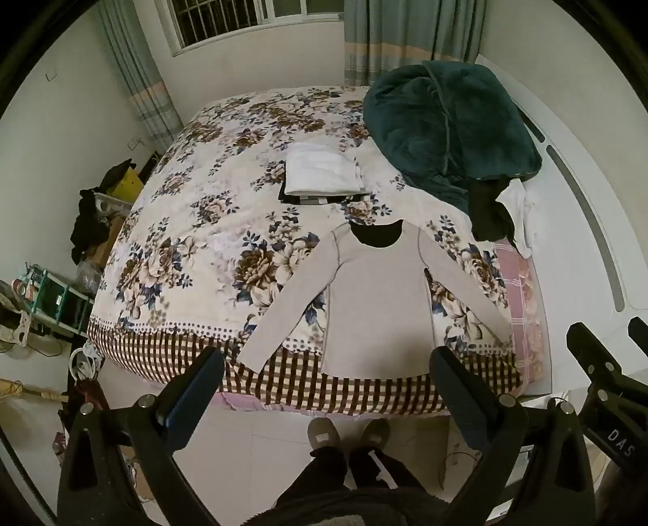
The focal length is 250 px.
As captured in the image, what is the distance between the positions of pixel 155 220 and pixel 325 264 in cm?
76.4

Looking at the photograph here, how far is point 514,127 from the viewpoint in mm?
608

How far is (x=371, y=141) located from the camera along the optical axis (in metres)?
0.96

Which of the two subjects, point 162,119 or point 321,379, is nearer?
point 321,379

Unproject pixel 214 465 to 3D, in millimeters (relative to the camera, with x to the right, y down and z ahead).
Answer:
(-587, 1031, 915)

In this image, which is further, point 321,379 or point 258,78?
point 258,78

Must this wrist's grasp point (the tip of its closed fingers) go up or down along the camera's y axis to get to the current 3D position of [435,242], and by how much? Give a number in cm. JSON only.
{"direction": "up", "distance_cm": 12.6}

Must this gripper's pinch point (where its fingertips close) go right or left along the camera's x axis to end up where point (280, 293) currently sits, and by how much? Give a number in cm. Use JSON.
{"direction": "left", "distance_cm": 12.9}

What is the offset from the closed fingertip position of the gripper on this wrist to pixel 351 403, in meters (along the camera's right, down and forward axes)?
(0.069, 0.306, 0.442)

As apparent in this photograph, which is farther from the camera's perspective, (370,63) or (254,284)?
(370,63)

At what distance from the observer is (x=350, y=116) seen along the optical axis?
3.466 feet

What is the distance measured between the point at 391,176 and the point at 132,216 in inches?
46.46

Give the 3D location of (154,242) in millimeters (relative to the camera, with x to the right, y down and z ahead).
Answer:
(-681, -114, 820)

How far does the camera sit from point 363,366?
2.012 ft

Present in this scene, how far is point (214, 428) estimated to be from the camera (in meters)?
1.00

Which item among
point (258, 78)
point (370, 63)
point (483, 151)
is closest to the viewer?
point (483, 151)

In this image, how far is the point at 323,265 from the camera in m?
0.75

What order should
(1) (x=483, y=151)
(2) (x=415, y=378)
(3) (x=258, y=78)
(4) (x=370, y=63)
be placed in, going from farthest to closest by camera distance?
1. (3) (x=258, y=78)
2. (4) (x=370, y=63)
3. (1) (x=483, y=151)
4. (2) (x=415, y=378)

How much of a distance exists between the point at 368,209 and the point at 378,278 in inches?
10.03

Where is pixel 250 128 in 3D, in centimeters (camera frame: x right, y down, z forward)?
(-38.2, -73.0, 107.9)

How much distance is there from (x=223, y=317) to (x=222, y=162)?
712 mm

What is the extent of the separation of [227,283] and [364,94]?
4.154 ft

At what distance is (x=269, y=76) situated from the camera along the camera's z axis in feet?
4.44

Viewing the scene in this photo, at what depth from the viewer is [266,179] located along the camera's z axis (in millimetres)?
908

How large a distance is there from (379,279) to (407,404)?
14.35 inches

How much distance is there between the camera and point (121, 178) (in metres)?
1.24

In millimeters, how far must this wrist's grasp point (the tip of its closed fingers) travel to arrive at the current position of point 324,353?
537
